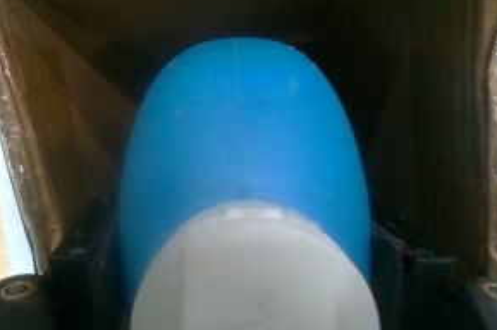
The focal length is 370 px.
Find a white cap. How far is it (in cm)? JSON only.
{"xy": [255, 318], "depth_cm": 5.5}
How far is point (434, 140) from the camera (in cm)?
8.6
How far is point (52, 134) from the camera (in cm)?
9.3
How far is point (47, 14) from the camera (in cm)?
9.5
